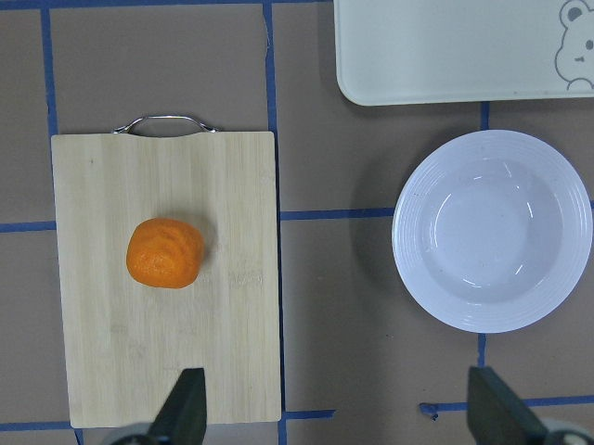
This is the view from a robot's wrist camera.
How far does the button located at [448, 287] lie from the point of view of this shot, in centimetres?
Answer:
Not in view.
Give a pixel on the orange, and its distance along the optical axis in centimetres.
Answer:
[165, 253], 42.4 centimeters
